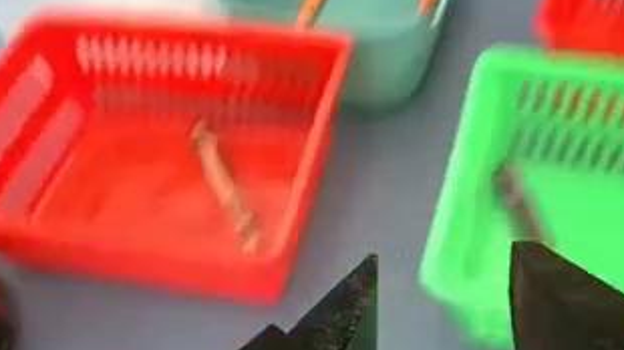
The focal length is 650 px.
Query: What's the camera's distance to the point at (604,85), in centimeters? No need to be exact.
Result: 24 centimeters
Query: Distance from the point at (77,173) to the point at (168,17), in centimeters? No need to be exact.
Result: 9 centimeters
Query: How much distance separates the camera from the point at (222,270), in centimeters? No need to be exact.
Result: 24 centimeters
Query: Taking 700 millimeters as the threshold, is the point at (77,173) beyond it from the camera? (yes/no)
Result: No
